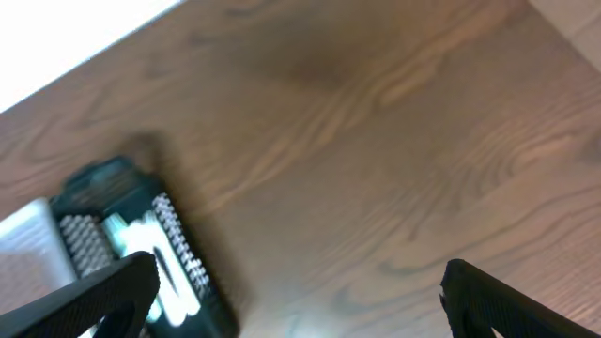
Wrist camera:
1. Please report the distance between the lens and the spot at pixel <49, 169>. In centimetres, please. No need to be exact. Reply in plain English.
Looks like 49cm.
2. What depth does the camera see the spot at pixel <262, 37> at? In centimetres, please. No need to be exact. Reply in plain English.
49cm or so.
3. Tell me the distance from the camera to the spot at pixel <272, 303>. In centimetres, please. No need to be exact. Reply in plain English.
Depth: 41cm.
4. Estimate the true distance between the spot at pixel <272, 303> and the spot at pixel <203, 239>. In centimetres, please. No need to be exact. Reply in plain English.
~13cm
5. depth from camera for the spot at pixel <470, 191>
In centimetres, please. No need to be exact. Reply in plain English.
It's roughly 41cm from the lens.
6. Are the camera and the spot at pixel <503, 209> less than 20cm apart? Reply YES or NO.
NO
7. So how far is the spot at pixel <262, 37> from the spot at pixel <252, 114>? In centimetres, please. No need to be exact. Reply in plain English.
Approximately 13cm.
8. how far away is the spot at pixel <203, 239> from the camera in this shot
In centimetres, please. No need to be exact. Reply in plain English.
Approximately 44cm.
